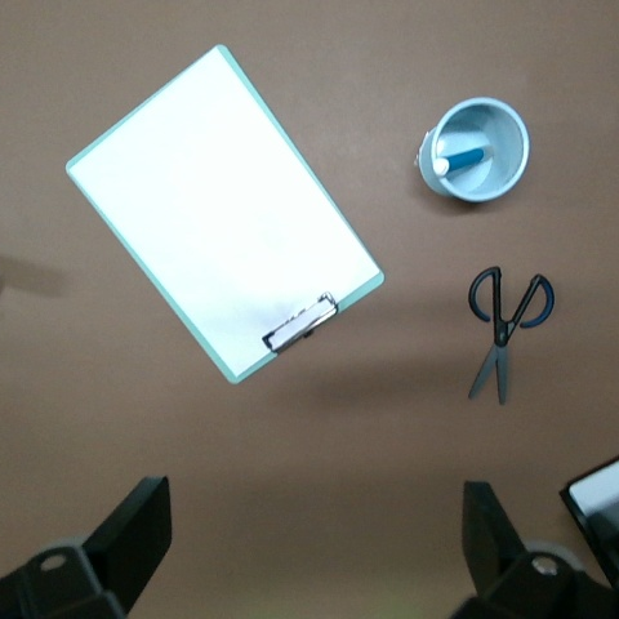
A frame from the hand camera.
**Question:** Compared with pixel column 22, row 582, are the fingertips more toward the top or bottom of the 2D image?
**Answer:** top

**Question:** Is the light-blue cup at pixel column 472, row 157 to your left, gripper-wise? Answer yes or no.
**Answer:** no

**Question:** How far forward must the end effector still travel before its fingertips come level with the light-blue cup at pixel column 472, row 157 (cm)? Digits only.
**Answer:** 36.7

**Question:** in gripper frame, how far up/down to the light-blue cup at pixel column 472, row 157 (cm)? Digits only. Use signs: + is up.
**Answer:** 17.6

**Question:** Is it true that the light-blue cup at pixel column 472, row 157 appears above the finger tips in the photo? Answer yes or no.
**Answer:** yes

